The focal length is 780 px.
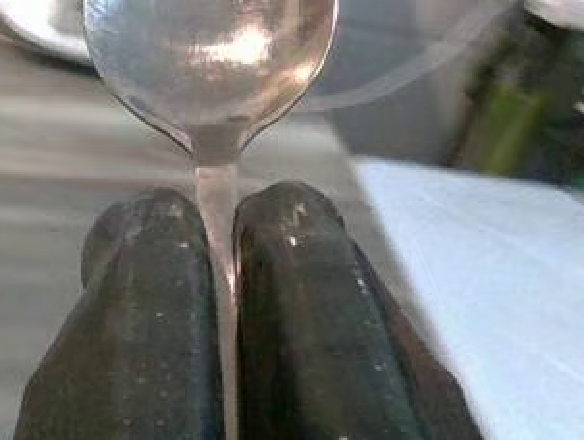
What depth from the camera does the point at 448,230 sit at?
507 mm

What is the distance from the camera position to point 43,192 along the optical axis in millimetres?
417

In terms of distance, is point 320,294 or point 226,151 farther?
point 226,151

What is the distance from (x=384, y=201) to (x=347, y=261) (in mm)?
449

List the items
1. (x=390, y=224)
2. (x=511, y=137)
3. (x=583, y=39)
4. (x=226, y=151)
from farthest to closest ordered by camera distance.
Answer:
(x=511, y=137), (x=583, y=39), (x=390, y=224), (x=226, y=151)

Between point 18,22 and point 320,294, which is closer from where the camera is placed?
point 320,294

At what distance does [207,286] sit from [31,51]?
0.607m

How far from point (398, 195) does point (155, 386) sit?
484 mm

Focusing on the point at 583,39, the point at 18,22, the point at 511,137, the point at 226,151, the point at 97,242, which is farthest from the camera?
the point at 511,137

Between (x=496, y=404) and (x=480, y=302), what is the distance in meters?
0.090

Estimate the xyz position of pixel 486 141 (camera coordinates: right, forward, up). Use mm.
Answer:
(202, 869, 84)

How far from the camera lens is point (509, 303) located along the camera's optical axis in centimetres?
43.7

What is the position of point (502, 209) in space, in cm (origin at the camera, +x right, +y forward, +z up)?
(13.8, 55.5, 0.8)

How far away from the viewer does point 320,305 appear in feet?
0.234

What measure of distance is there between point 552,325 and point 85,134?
0.294 meters

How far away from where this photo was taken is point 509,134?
0.843 meters

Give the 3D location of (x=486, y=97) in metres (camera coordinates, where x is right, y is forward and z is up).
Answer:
(0.204, 0.876, 0.132)

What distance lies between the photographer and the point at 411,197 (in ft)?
1.780

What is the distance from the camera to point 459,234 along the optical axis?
50.4cm

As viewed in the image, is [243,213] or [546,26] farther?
[546,26]

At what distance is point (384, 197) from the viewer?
532 millimetres

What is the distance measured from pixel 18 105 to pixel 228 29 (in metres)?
0.440

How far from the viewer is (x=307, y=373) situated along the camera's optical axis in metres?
0.065
